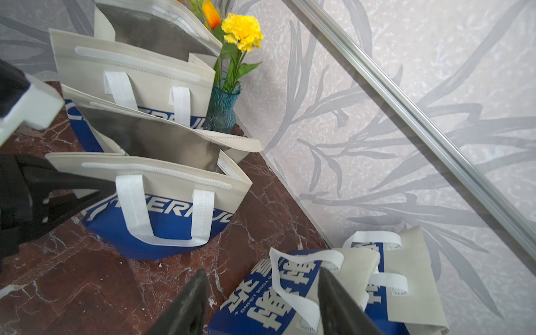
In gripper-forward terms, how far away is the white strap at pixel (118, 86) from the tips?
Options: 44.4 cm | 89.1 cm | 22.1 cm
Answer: 22.1 cm
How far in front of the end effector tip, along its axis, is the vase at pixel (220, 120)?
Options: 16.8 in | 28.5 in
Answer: 16.8 in
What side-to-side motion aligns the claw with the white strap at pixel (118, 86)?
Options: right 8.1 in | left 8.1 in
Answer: left 8.1 in
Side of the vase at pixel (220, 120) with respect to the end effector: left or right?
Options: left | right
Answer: left
